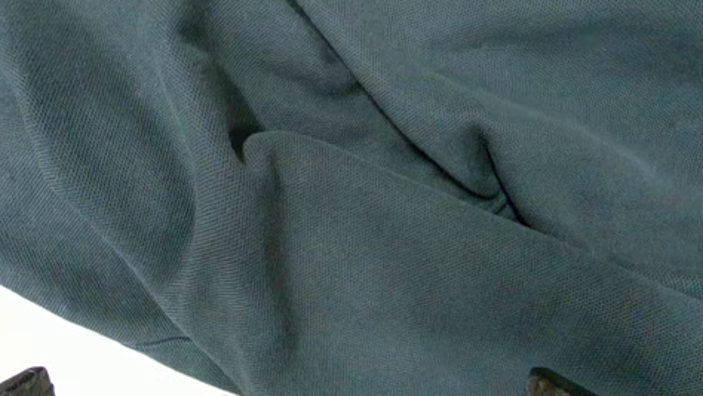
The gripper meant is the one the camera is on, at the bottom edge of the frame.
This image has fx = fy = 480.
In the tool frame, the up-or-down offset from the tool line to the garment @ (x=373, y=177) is 1.8 cm up.
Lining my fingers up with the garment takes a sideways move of 2.6 cm right.
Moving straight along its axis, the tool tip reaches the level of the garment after 7.1 cm.
